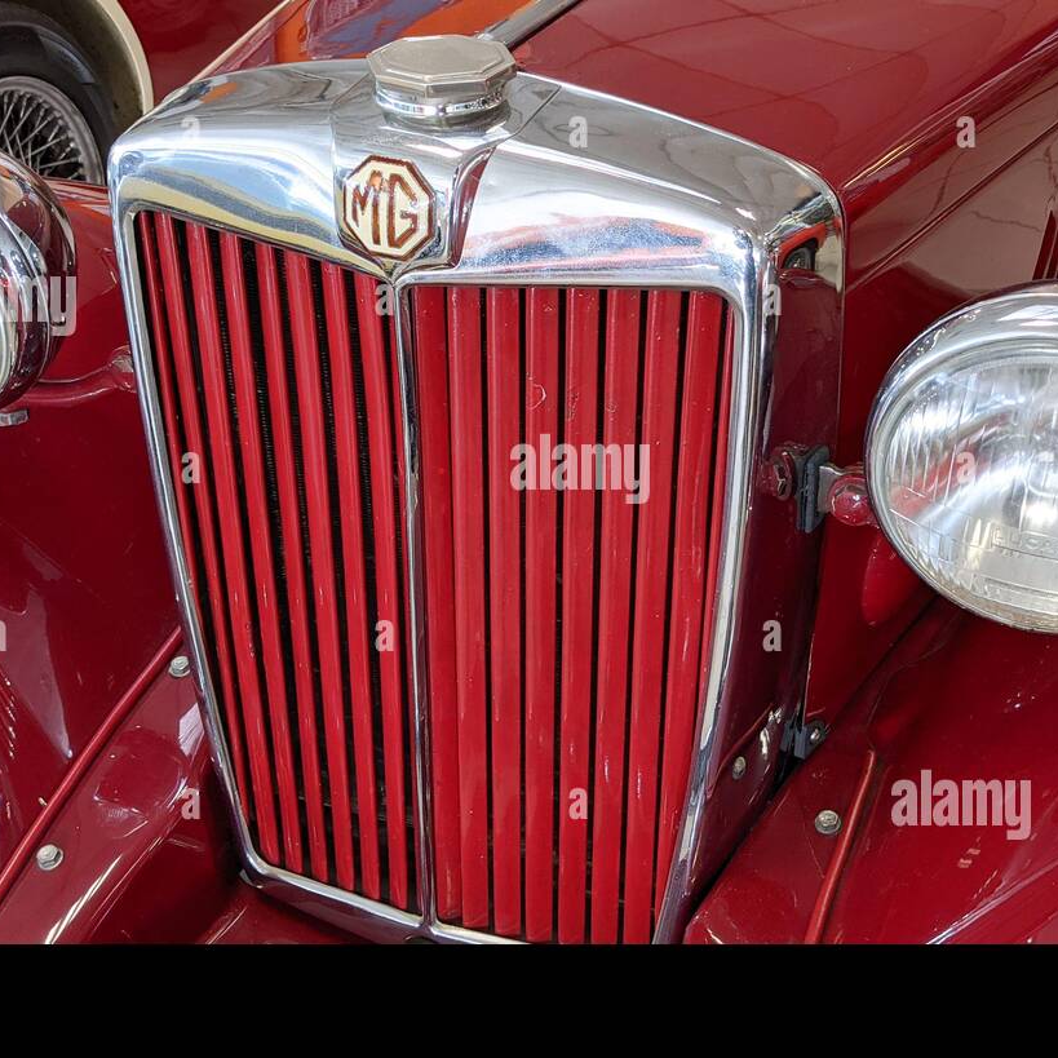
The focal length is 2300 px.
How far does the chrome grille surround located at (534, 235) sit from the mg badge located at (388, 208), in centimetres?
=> Approximately 7.9 cm
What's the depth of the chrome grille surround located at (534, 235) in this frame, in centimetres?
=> Approximately 120.9 cm
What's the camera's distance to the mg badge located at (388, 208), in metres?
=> Approximately 1.217 m
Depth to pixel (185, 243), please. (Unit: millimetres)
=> Approximately 1314 mm
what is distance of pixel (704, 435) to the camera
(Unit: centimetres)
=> Approximately 125.6 cm
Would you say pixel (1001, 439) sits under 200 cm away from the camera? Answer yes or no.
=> Yes
